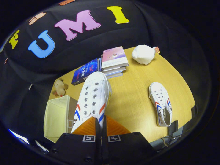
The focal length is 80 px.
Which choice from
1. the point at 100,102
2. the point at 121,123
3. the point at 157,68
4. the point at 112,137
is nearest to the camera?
the point at 112,137

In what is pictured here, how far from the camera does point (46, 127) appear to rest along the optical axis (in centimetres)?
20.5

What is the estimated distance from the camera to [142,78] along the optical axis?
0.41m

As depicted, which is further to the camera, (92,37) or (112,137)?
(92,37)

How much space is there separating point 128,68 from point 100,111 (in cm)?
43.9

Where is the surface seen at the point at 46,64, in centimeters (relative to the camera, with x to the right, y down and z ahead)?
(-74.3, -26.3, 64.1)

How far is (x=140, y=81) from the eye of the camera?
0.40 metres

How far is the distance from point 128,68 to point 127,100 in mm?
269

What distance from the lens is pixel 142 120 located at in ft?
0.87

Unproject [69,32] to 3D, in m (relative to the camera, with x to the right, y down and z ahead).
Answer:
(-0.348, -0.538, 0.461)

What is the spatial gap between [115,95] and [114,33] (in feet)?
2.17

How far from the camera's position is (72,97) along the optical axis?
19.21 inches

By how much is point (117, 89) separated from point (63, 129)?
1.445 feet

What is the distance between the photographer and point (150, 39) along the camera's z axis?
0.70m

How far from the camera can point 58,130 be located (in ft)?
0.85

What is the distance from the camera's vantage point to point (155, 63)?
45.0 cm

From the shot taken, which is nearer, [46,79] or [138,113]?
[138,113]
